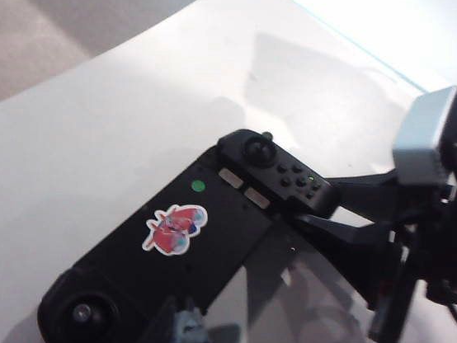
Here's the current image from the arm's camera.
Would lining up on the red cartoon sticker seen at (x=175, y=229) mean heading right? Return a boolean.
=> False
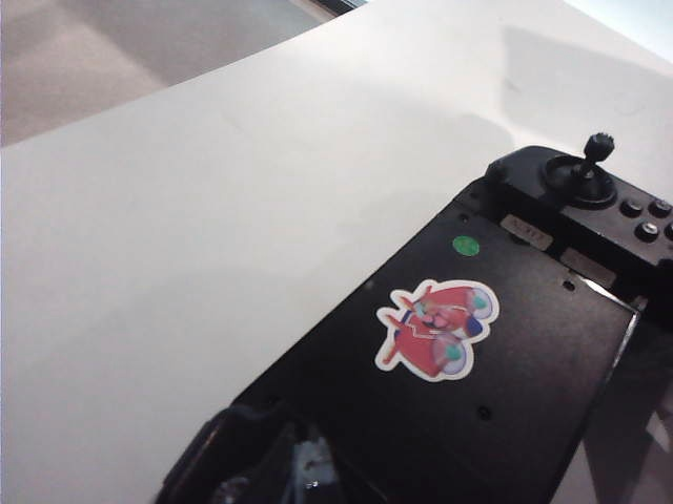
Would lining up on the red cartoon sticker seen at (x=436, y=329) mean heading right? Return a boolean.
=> True
